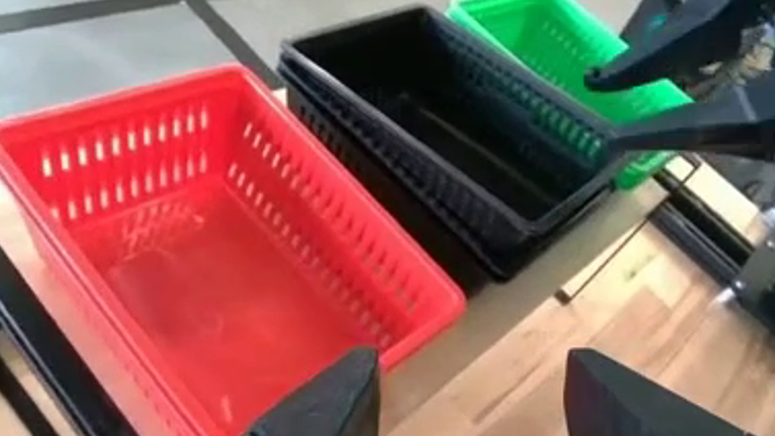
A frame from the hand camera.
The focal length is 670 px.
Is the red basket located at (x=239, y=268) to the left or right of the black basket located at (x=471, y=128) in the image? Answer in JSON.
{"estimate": "left"}
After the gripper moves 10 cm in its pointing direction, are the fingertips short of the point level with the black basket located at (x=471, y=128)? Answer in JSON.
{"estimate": true}
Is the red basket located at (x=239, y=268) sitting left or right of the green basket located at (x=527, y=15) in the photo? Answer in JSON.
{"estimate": "left"}
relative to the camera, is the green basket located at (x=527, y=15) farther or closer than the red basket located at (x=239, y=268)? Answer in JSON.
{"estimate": "farther"}
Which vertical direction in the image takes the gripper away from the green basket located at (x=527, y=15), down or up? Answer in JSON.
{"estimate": "down"}
